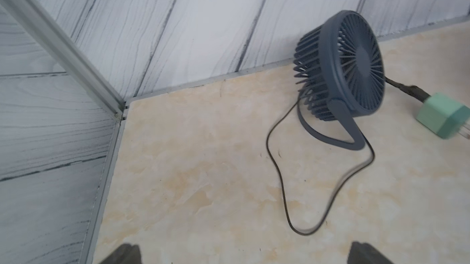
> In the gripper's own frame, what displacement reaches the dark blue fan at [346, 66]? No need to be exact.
It's 0.13 metres right, 0.02 metres up and 0.20 metres forward.
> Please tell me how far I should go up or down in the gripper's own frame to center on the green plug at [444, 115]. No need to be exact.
For the arm to point straight at the green plug at [444, 115], its up/down shift in the end effector's frame is 0.03 metres down.
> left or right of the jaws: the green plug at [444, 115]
From what I can see, right.
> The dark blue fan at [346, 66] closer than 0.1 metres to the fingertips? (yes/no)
no
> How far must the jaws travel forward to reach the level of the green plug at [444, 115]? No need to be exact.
The green plug at [444, 115]: 0.19 metres.
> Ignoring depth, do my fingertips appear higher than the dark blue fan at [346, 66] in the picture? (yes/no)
No.
